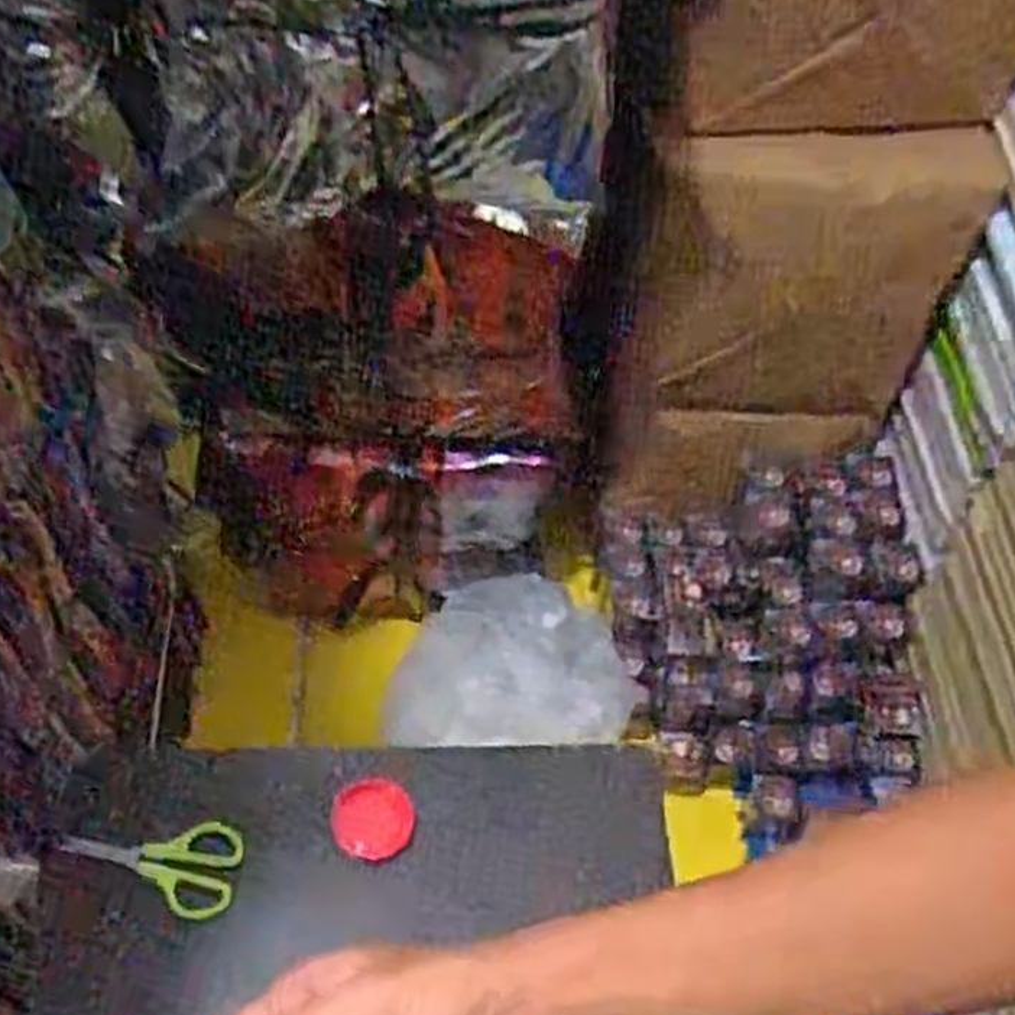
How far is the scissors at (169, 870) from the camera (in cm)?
71.0
